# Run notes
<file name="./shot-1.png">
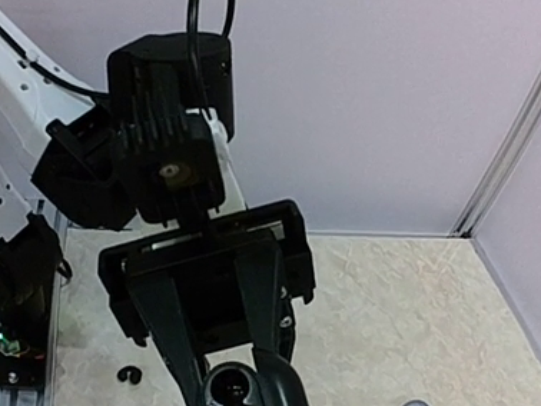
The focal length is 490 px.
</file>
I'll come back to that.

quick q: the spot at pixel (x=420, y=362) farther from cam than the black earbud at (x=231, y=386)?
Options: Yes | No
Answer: Yes
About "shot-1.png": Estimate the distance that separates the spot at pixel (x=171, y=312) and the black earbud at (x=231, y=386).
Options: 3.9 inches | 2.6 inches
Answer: 2.6 inches
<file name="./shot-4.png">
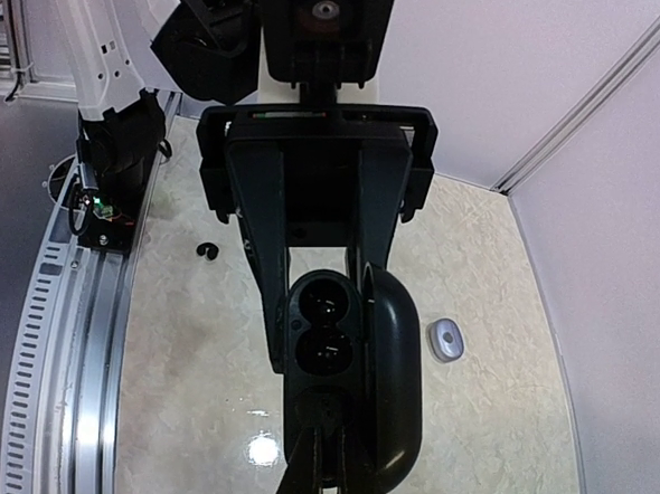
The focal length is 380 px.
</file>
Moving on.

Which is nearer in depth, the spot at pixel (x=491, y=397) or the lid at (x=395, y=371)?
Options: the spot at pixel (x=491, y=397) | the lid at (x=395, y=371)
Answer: the lid at (x=395, y=371)
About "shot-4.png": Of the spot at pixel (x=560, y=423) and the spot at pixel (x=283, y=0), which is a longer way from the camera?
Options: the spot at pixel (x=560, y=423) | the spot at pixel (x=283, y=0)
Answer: the spot at pixel (x=560, y=423)
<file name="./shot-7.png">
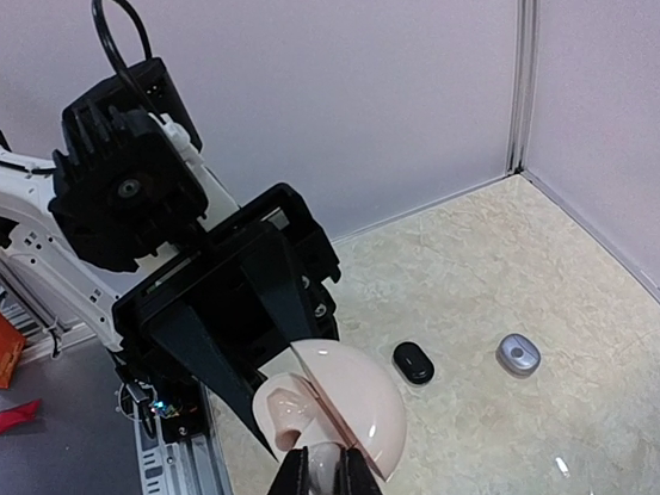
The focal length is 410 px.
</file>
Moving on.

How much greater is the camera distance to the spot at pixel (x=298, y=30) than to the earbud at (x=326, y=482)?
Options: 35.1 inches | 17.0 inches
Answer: 17.0 inches
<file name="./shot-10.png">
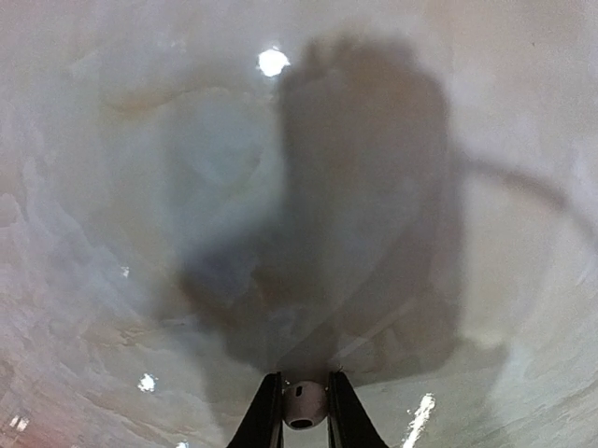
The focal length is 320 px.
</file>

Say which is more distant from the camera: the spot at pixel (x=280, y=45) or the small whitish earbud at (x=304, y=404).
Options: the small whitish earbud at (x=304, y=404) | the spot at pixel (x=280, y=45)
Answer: the small whitish earbud at (x=304, y=404)
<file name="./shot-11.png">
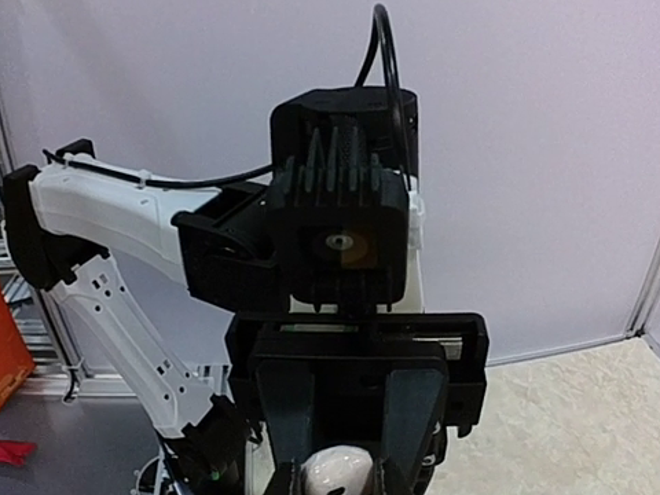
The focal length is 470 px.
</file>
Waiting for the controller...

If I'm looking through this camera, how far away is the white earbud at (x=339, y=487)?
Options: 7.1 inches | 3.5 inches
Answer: 3.5 inches
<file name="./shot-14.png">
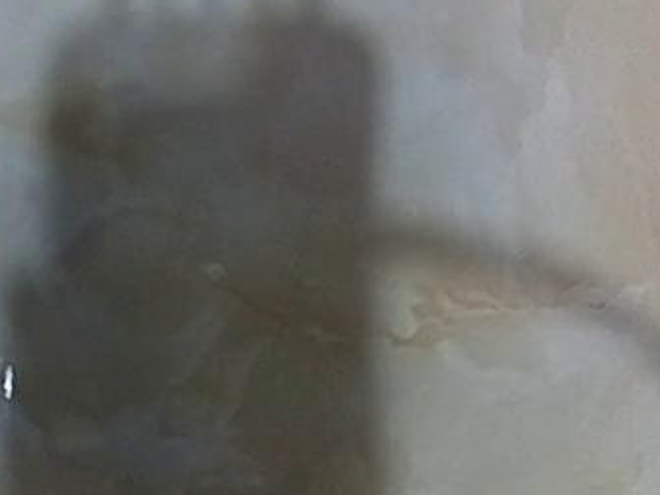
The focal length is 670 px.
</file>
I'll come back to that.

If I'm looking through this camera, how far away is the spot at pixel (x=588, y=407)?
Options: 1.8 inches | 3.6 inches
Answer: 3.6 inches
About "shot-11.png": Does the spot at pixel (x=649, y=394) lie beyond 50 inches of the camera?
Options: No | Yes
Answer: No
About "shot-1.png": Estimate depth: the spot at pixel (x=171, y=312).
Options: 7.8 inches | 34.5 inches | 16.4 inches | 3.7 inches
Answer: 7.8 inches
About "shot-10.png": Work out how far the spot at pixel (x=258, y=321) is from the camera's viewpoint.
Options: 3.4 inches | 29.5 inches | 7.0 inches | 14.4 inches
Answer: 3.4 inches
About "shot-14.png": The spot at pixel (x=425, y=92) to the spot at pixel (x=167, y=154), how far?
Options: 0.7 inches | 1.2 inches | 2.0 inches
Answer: 1.2 inches
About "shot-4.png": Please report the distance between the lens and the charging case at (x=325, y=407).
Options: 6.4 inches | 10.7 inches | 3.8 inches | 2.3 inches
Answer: 3.8 inches
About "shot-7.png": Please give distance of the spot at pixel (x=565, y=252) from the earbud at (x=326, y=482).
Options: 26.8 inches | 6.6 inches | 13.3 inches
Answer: 26.8 inches
